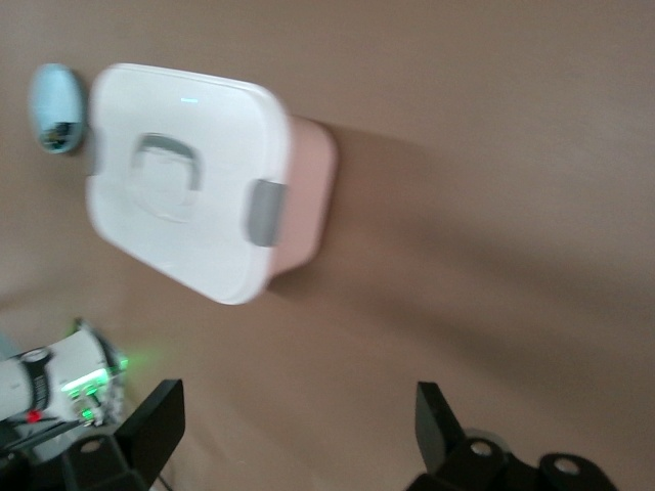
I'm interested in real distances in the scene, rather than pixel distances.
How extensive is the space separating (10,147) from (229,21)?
87.5cm

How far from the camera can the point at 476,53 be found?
42.7cm

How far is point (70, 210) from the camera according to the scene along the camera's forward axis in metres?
0.918

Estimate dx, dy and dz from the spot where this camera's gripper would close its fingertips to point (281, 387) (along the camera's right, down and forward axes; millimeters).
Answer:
(-68, 169, 481)

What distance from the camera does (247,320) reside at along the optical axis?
661 mm

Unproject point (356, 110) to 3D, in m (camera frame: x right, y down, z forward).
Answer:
(0.033, -0.171, 0.498)

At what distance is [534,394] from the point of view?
452 millimetres

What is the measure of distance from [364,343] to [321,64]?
378 mm

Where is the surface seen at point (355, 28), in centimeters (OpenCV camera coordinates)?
(3.1, -27.0, 48.4)

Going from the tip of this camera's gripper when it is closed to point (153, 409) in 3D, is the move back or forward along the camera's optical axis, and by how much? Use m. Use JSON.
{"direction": "back", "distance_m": 0.037}

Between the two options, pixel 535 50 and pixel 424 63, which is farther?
pixel 424 63

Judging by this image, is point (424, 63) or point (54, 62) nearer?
point (424, 63)

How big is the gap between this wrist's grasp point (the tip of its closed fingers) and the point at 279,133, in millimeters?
278

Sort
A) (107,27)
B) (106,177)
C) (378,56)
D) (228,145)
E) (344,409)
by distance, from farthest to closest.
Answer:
1. (107,27)
2. (344,409)
3. (106,177)
4. (378,56)
5. (228,145)

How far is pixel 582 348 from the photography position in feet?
1.378

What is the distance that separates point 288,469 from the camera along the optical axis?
2.176 feet

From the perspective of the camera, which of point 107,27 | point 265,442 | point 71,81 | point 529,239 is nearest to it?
point 529,239

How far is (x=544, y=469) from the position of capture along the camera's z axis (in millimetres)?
97

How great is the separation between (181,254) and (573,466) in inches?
17.15

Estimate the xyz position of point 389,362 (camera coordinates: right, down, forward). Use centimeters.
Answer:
(8.1, 15.7, 53.9)

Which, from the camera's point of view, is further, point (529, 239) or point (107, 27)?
point (107, 27)

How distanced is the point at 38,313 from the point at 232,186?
1.040 metres

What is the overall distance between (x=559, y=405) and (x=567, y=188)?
24.1 cm

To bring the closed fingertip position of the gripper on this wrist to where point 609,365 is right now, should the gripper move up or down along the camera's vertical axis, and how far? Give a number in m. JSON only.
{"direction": "down", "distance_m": 0.064}

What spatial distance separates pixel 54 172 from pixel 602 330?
111.4cm

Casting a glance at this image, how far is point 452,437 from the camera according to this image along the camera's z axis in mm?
115

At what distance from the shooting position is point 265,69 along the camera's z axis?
555 mm
